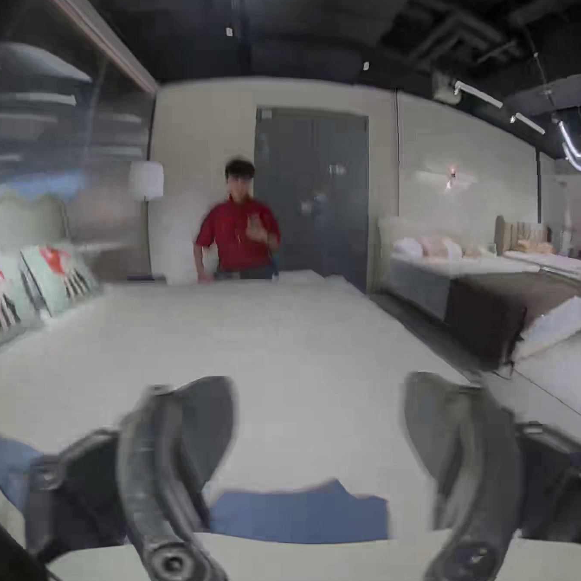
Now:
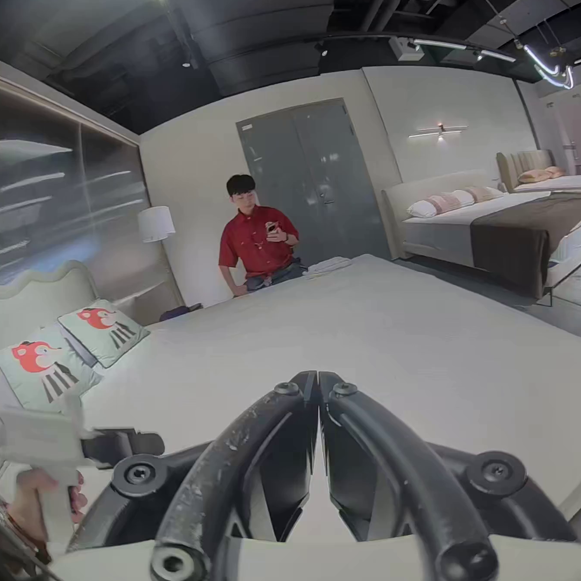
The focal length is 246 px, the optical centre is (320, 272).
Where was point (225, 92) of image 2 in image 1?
[257, 72]
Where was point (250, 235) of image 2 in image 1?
[234, 223]
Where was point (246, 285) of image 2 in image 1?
[214, 272]
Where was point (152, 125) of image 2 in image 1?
[176, 79]
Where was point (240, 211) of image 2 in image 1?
[231, 195]
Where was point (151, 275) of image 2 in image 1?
[127, 231]
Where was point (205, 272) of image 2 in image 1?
[178, 246]
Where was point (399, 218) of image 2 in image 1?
[384, 250]
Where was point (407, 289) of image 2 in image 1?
[370, 331]
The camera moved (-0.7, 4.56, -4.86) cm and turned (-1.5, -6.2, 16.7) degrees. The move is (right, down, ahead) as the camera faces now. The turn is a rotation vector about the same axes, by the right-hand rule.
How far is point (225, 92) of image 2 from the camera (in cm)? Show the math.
Match in image 1: (257, 72)
Lens distortion: too large to triangulate
Depth ≈ 248.1 cm
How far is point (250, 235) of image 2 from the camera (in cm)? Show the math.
Match in image 1: (234, 223)
Lens distortion: small
Without the rotation = (234, 223) rotated by (1.5, 6.2, -16.7) degrees = (251, 240)
Shift in y = 240 - 235 = 5 px, too small to triangulate
Depth ≈ 166.0 cm
